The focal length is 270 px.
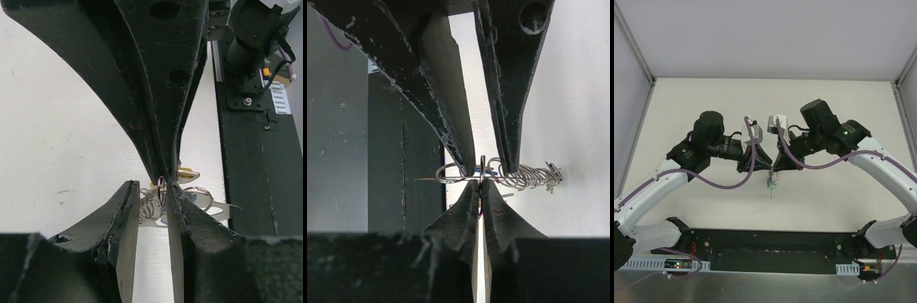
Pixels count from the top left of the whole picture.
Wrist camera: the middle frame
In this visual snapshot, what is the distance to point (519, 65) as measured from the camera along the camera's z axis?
3.31 inches

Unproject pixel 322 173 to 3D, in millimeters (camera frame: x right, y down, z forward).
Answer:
(-231, 39, 488)

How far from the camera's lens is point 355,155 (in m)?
0.468

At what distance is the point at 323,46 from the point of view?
1.716 ft

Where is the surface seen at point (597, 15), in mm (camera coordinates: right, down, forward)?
(188, -184, 352)

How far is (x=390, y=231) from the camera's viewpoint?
16.73 inches

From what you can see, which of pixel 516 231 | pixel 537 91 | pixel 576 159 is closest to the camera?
pixel 516 231

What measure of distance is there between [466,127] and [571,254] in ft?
0.352

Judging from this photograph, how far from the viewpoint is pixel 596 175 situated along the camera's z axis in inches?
13.00

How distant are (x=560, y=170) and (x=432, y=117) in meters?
0.281

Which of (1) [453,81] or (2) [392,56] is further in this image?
(1) [453,81]

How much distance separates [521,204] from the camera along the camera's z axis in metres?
0.360

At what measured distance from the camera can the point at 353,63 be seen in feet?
1.617

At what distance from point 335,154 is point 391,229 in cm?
16.6

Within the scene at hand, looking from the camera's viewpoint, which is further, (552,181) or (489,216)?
(552,181)

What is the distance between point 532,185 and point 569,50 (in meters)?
0.191

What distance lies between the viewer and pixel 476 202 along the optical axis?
107 millimetres
